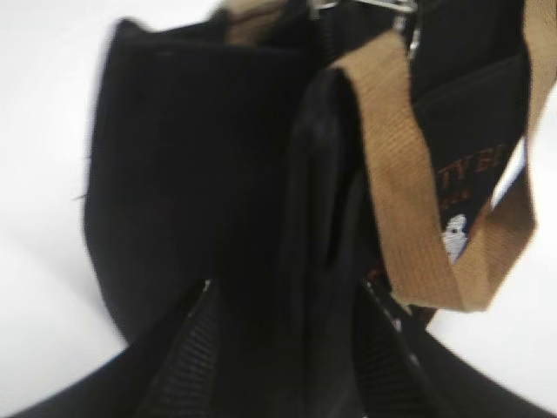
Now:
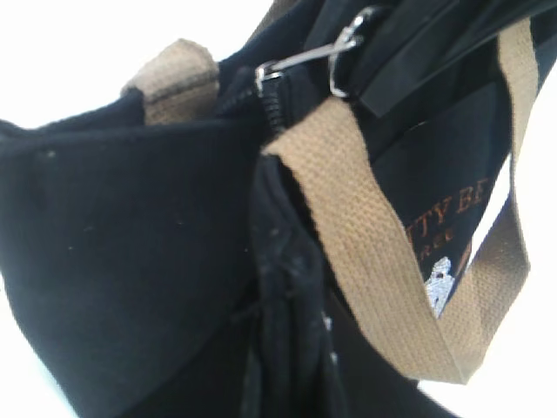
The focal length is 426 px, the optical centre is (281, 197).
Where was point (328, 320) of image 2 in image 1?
on the gripper
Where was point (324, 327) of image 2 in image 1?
on the gripper
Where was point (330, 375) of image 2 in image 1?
on the gripper
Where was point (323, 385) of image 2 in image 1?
on the gripper
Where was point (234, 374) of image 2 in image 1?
on the gripper
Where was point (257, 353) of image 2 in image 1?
on the gripper
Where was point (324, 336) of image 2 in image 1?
on the gripper
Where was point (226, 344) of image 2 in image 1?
on the gripper
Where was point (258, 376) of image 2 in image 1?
on the gripper
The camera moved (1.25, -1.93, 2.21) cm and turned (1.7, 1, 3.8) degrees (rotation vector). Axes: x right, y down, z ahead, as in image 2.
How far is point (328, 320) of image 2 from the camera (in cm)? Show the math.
Same point in image 1: it moves with the camera, so can't triangulate
Estimated depth ≈ 9.1 cm
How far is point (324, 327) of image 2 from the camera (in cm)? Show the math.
Same point in image 1: it moves with the camera, so can't triangulate
Estimated depth ≈ 8.9 cm
